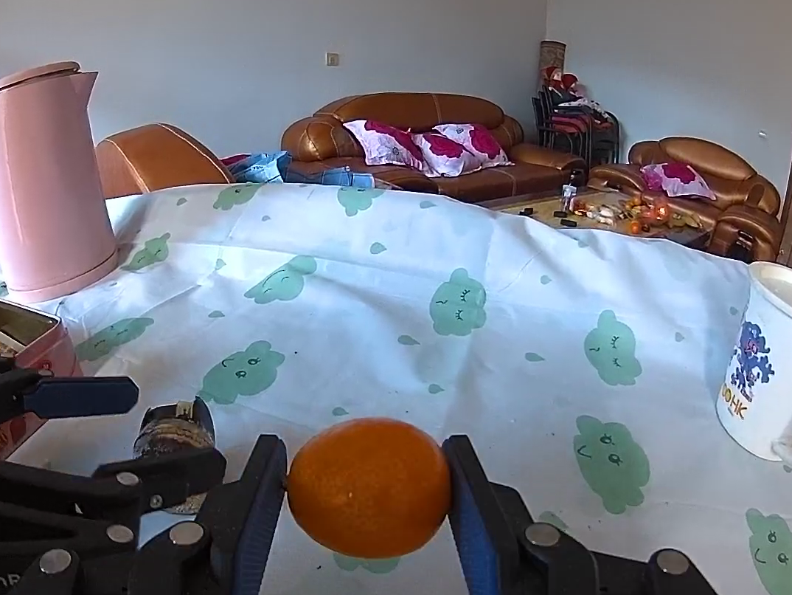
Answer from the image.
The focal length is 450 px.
Is the tall pink kettle's center x pixel coordinate less than the orange at pixel (x=369, y=483)'s?
Answer: Yes
If a robot cleared objects in order of distance from the camera, nearest first, would the orange at pixel (x=369, y=483) be cleared before the tall pink kettle?
Answer: Yes
Viewing this photo the right way up, on which side of the orange at pixel (x=369, y=483) does the tall pink kettle appear: left or right?
Answer: Left
If an editor dragged the two together until they overlapped, respecting occlusion by depth, which of the tall pink kettle or the orange at pixel (x=369, y=483) would stay fully visible?
Answer: The orange
